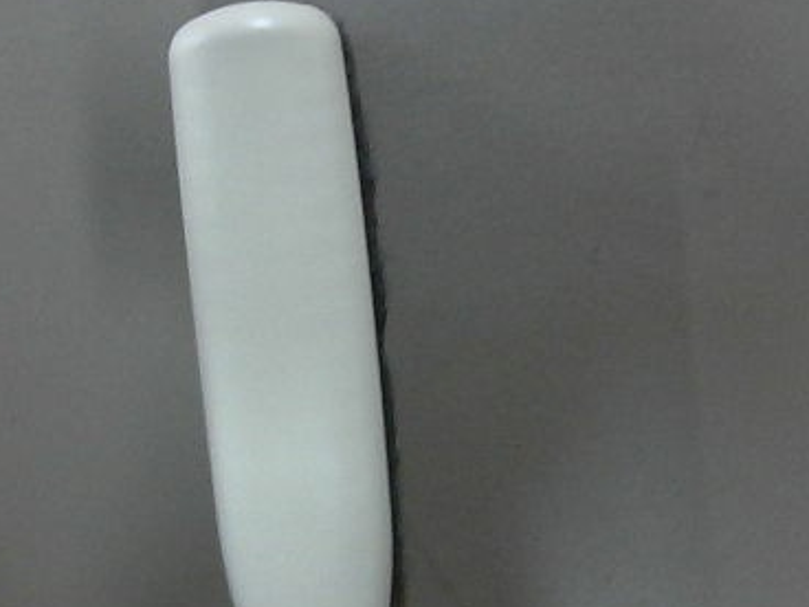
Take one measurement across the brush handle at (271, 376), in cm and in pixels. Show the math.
Real span ≈ 3.9 cm
Endpoints: (203, 384), (376, 365)
Span in pixels = sqrt((376 - 203)^2 + (384 - 365)^2) = 174 px
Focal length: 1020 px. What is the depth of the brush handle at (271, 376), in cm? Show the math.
Distance from the camera = focal length * real span / span in pixels = 1020 * 3.9 / 174 = 22.9 cm
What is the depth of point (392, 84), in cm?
27.5
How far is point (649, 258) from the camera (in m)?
0.269
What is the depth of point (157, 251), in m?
0.282
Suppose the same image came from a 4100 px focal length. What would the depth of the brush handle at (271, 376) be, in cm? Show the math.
Distance from the camera = focal length * real span / span in pixels = 4100 * 3.9 / 174 = 91.9 cm
